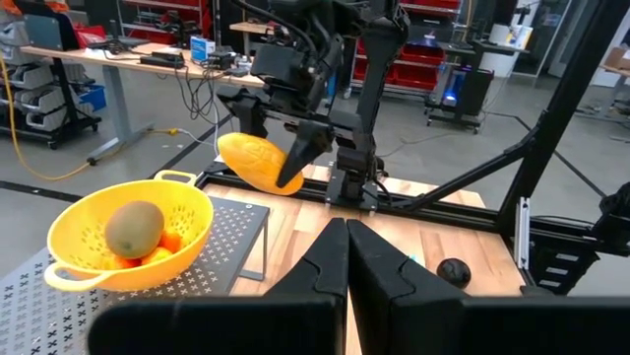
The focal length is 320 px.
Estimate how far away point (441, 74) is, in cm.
394.9
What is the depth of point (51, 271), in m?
0.255
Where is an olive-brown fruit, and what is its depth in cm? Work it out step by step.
Location: (134, 227)
Endpoints: (134, 202), (134, 258)
Size in pixels = 258 - 202 = 56 px
Physical size ≈ 5.7 cm
Distance = focal length · physical size / size in pixels = 320 · 5.7 / 56 = 32.6 cm
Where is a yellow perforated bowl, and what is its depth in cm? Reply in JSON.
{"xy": [77, 247], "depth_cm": 32.9}
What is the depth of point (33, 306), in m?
0.310
